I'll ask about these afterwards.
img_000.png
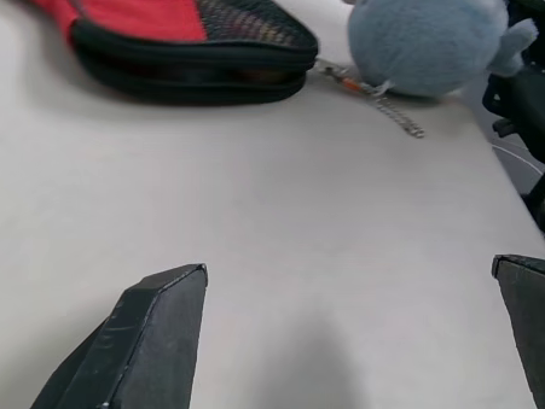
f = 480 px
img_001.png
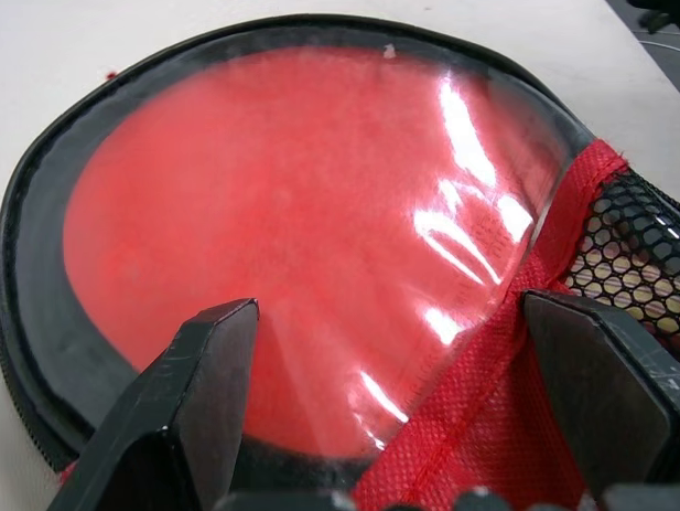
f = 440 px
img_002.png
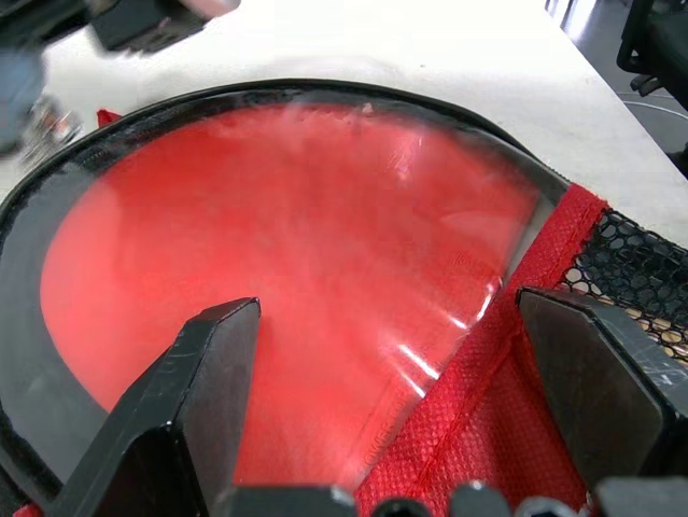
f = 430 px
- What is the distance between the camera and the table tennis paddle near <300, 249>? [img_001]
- 127 mm.
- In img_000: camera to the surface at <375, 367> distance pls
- 132 mm.
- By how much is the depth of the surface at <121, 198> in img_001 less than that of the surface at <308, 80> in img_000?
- 113 mm.
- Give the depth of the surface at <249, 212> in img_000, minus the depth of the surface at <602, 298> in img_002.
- 56 mm.
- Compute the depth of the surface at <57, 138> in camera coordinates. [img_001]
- 153 mm.
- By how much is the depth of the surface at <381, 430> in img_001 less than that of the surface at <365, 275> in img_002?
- 27 mm.
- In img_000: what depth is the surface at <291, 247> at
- 160 mm.
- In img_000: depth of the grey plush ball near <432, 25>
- 222 mm.
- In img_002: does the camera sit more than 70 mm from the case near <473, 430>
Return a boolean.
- True
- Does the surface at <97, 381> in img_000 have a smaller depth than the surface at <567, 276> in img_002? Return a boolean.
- True
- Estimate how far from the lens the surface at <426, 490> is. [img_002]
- 85 mm.
